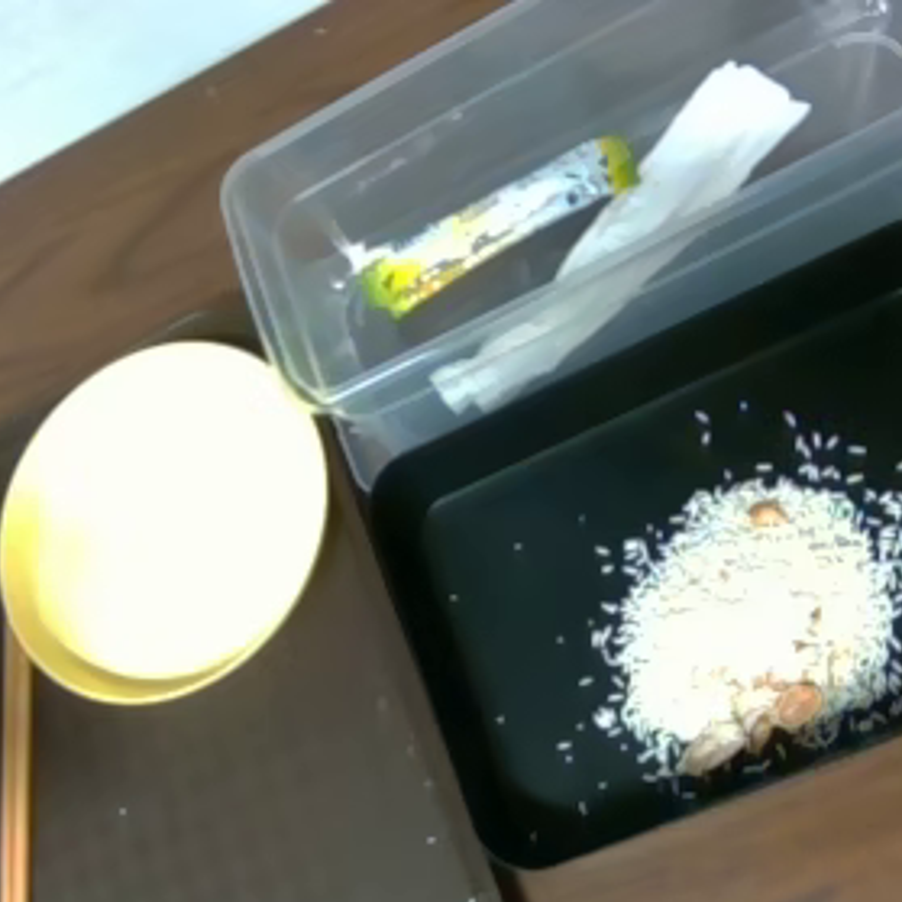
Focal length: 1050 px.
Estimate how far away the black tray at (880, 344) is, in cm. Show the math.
Real size ≈ 19.1 cm
Opposite edges: (687, 321), (849, 751)
Size in the image = √((849 - 687)² + (751 - 321)²) = 460 px
Distance = focal length · real size / size in the image = 1050 · 19.1 / 460 = 43.6 cm
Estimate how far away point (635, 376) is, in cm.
46.1
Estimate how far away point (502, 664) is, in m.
0.462
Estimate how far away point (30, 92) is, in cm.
59.0
